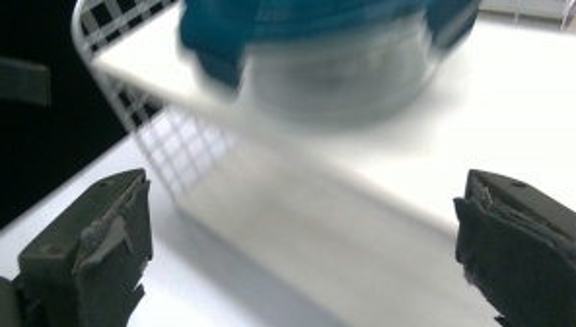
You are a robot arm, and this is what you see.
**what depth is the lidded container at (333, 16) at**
0.176 m.

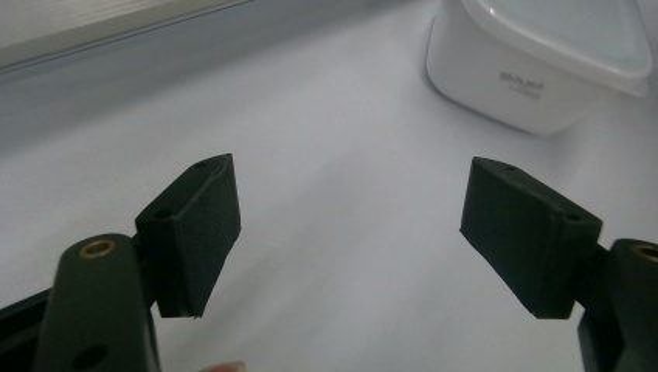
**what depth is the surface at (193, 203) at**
0.078 m.

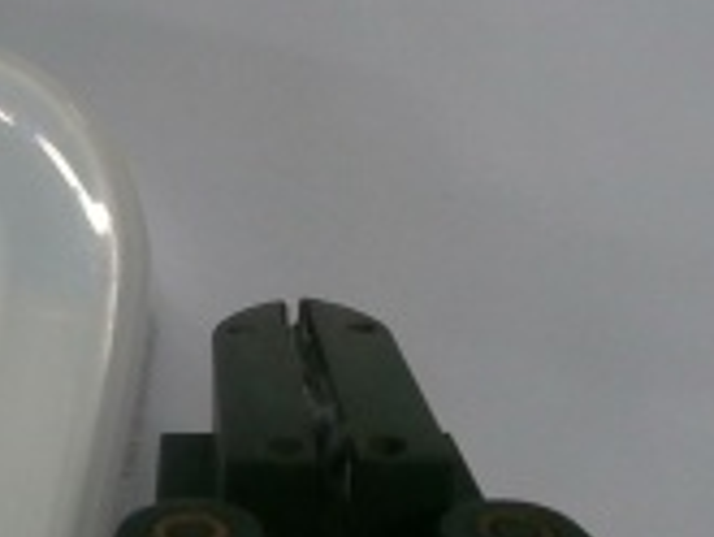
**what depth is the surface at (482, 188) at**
0.188 m.

